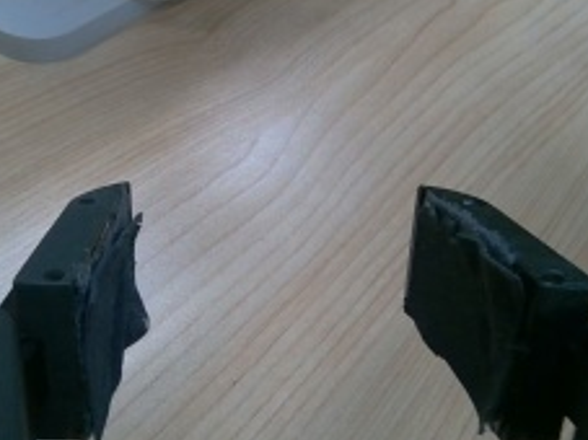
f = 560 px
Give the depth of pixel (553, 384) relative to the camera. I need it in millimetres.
About 80 mm from the camera.

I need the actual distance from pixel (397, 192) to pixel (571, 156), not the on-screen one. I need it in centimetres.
Estimated: 10.1 cm.

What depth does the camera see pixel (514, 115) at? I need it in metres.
Around 0.276 m.

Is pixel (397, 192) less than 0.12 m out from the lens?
No.

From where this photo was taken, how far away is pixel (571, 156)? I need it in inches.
The depth is 10.9 in.

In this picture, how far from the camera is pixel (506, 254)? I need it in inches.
Approximately 3.3 in.

